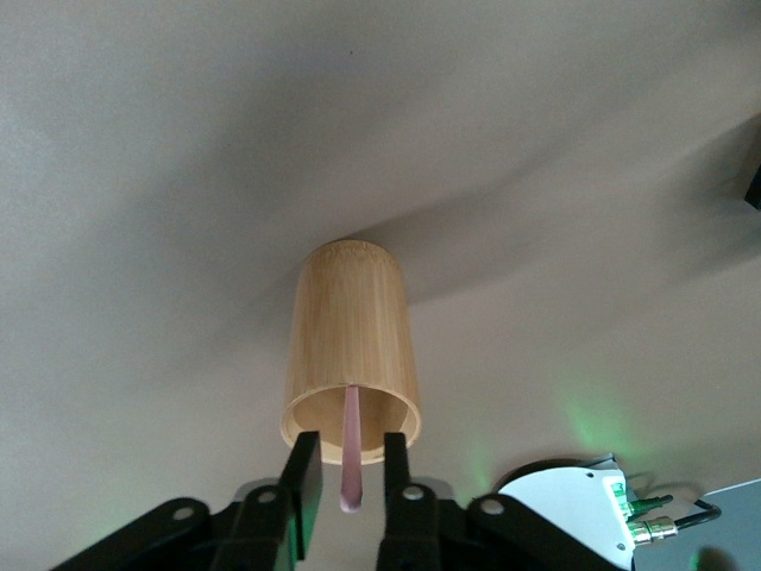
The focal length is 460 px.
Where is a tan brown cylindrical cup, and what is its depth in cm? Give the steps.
Location: (350, 333)
Endpoints: (290, 352), (412, 352)
Size in the image = 412 − 290 = 122 px
Actual size ≈ 7.3 cm
Distance = focal length × actual size / size in the image = 460 × 7.3 / 122 = 27.5 cm
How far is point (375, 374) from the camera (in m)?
0.241
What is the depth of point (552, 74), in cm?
26.2
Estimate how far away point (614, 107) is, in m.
0.276
